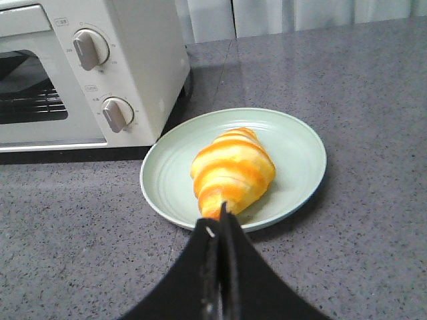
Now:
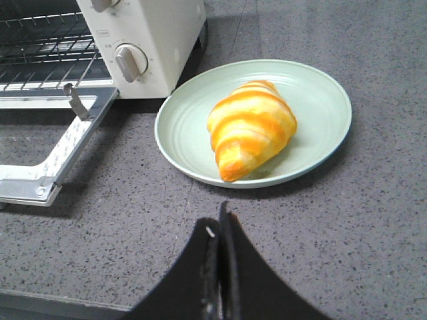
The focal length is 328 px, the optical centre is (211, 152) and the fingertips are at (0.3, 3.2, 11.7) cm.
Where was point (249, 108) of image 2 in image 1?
[229, 156]
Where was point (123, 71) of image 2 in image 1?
[110, 122]
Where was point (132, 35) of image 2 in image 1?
[118, 89]
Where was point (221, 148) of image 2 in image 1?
[204, 195]
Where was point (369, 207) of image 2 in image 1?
[347, 250]
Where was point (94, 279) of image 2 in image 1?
out of view
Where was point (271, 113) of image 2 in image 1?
[250, 160]
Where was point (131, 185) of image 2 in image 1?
[116, 234]
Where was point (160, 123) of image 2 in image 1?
[145, 171]
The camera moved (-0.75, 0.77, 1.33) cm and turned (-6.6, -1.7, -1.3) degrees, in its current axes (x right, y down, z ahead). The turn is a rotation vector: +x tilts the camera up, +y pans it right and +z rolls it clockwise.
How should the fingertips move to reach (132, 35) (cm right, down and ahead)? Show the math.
Match in image 1: (118, 89)
Lens distortion: small
Corrected for the turn = (118, 89) rotated by (6.6, 1.7, 1.3) degrees = (128, 47)
Disparity in y = 47 - 35 = 12 px
Pixels from centre = 47 - 152 = -105 px
Depth = (focal length * move down - pixels from centre * move ahead) / disparity = (328 * 0.77 - (-105) * 1.33) / 12 = (252.56 - (-139.65)) / 12 = 392.21 / 12 = 32.7 cm
Right of the camera = (x - centre x) * depth / focal length = (132 - 211) * 32.7 / 328 = -7.9 cm
Down from the camera = (y - centre y) * depth / focal length = (35 - 152) * 32.7 / 328 = -11.7 cm
Offset = (right, down, depth) - fingertips = (-7.9, -11.7, 32.7) - (0.3, 3.2, 11.7) = (-8.2, -14.9, 21.0) cm
Between the fingers? no
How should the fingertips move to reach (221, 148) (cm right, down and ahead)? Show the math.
Match in image 1: (204, 195)
Lens distortion: small
Corrected for the turn = (204, 195) rotated by (6.6, 1.7, 1.3) degrees = (213, 157)
Disparity in y = 157 - 148 = 9 px, too small to triangulate
Estimated depth ~ 27.3 cm
Right of the camera = (x - centre x) * depth / focal length = (221 - 211) * 27.3 / 328 = 0.8 cm
Down from the camera = (y - centre y) * depth / focal length = (148 - 152) * 27.3 / 328 = -0.3 cm
Offset = (right, down, depth) - fingertips = (0.8, -0.3, 27.3) - (0.3, 3.2, 11.7) = (0.5, -3.5, 15.6) cm
Between the fingers? no
